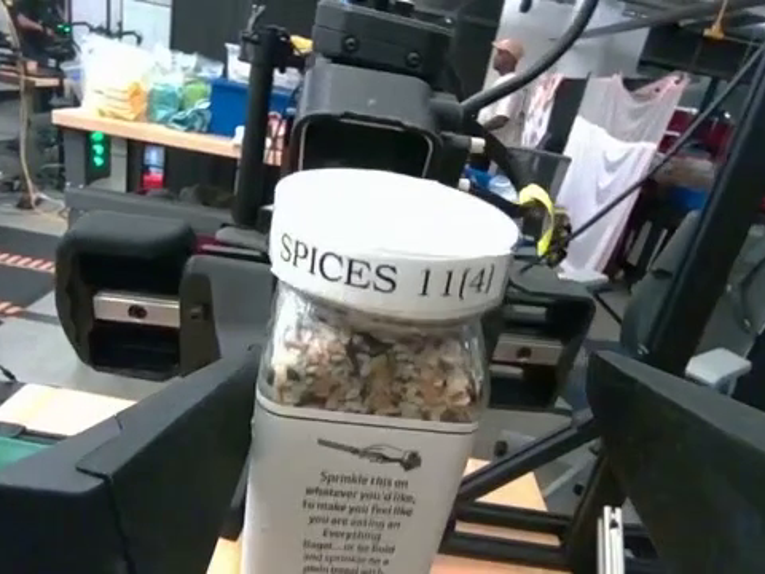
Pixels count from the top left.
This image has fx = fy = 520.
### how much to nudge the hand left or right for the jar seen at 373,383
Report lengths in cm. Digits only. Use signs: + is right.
-1.0

